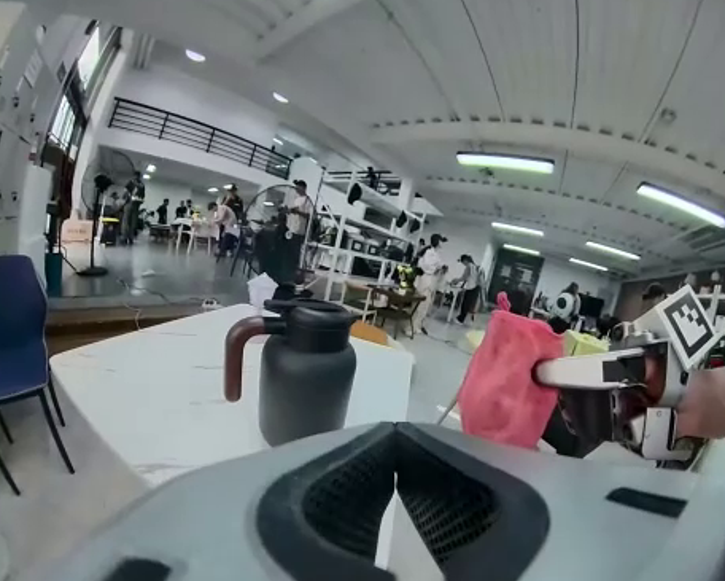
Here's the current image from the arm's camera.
### Range to the spot at x=294, y=408? Answer in a sentence.
It's 28.0 cm away.

### Locate a kettle and estimate the distance from the camera (cm). (Use NOT_FOUND if it's out of view.)
x=302, y=376, 27.8 cm

### distance from the spot at x=342, y=220 to the spot at x=210, y=460? Answer in a sentence.
It's about 275.6 cm.

